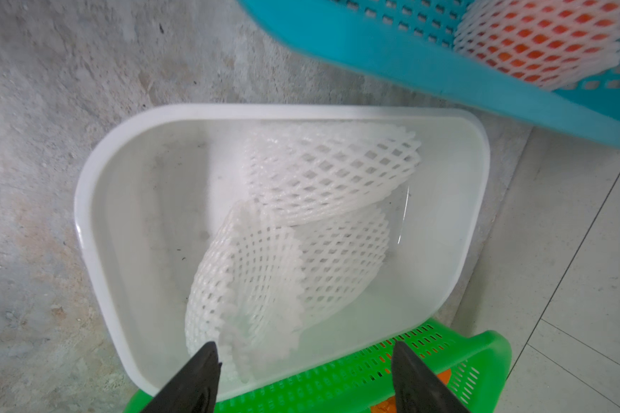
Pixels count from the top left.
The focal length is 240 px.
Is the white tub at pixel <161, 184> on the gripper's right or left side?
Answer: left
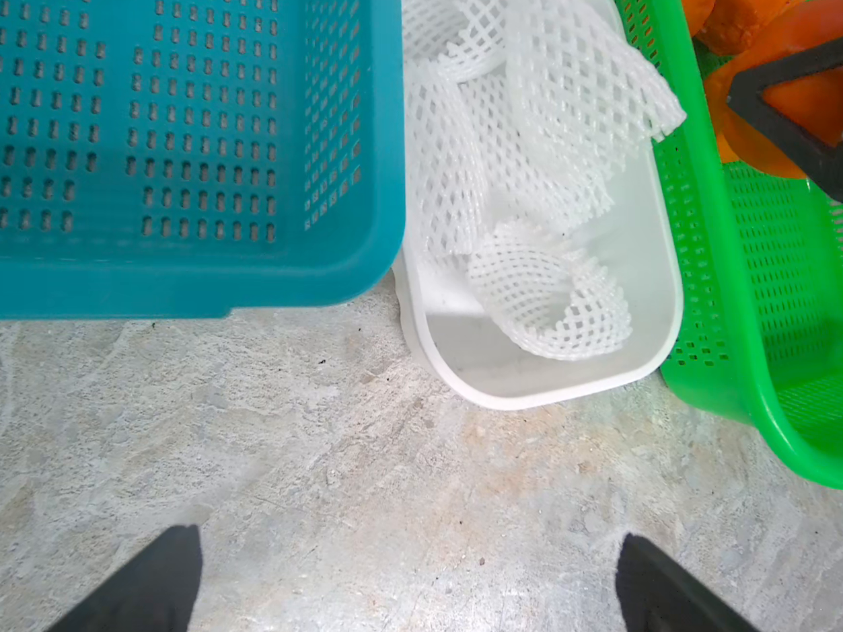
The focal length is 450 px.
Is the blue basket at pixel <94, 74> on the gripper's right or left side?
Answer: left
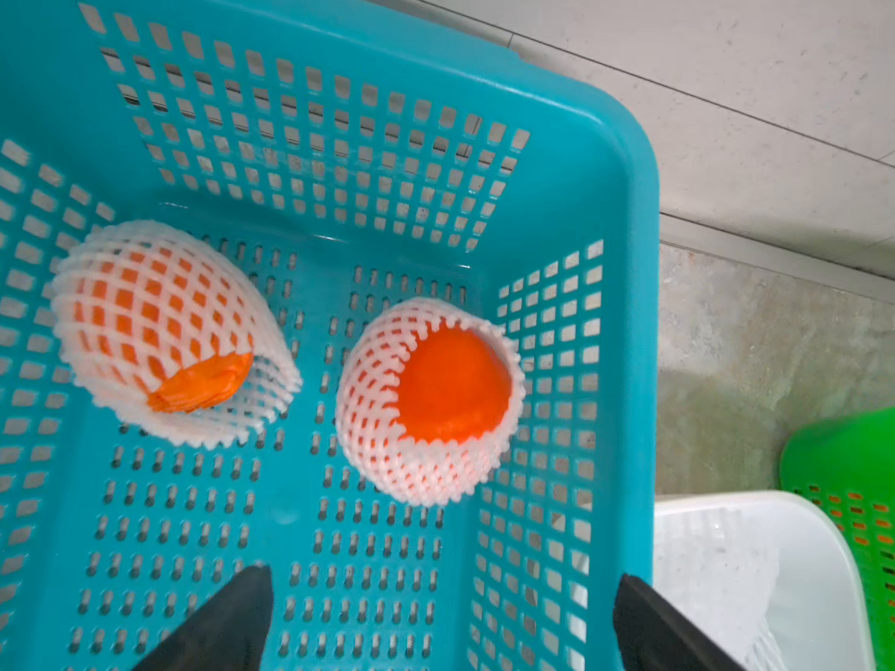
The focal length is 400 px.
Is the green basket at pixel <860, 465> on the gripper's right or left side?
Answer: right
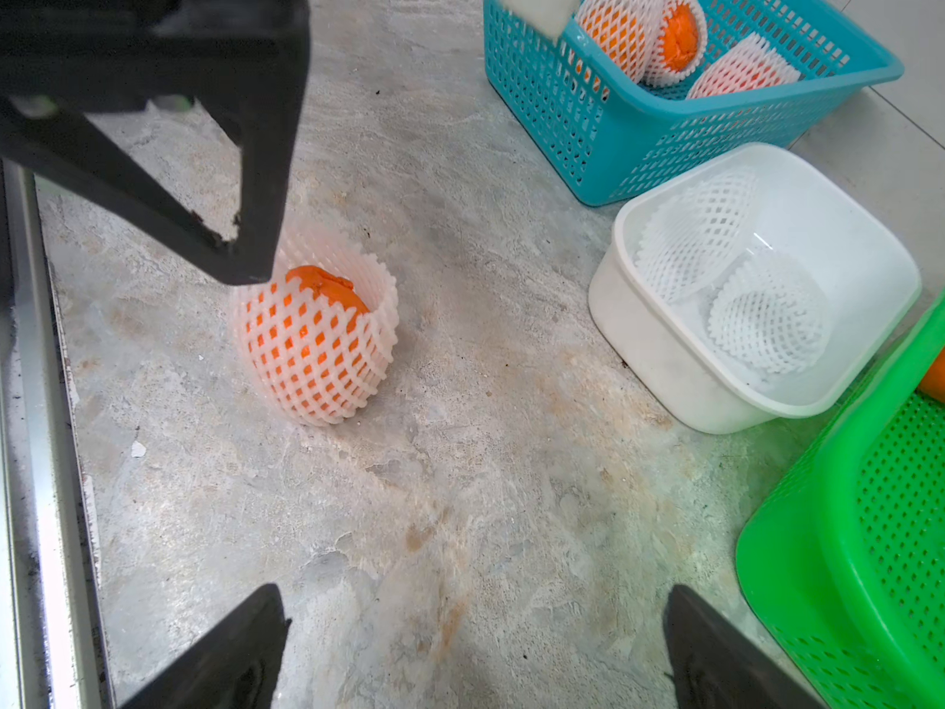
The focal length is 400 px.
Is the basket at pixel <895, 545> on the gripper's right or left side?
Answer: right
